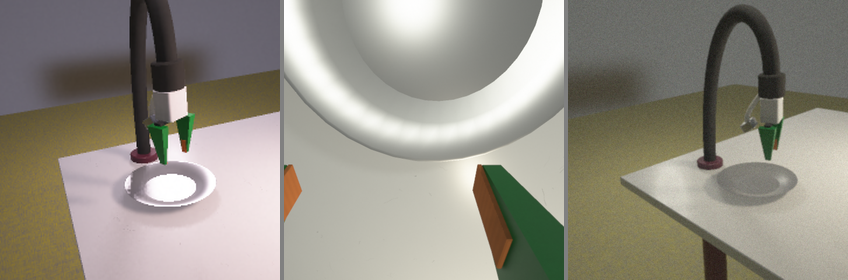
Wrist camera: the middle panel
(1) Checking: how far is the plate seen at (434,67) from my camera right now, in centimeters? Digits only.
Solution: 17.4
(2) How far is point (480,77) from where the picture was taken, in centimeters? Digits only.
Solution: 18.0
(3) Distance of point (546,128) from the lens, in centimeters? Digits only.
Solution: 21.6
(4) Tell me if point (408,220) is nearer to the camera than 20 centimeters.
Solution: no
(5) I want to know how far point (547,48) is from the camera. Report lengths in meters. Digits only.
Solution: 0.167
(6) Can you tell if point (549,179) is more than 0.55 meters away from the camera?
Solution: no
